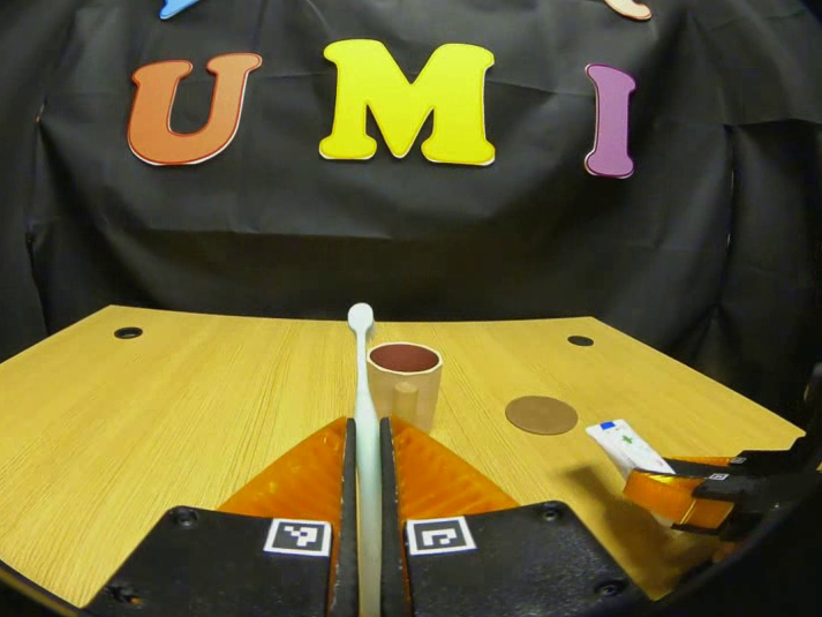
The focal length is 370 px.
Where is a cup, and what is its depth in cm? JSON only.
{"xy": [404, 380], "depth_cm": 30.9}
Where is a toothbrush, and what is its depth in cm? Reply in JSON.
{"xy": [363, 400], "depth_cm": 15.0}
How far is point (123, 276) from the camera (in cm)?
67.3
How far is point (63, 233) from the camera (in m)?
0.609
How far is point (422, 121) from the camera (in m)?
0.649
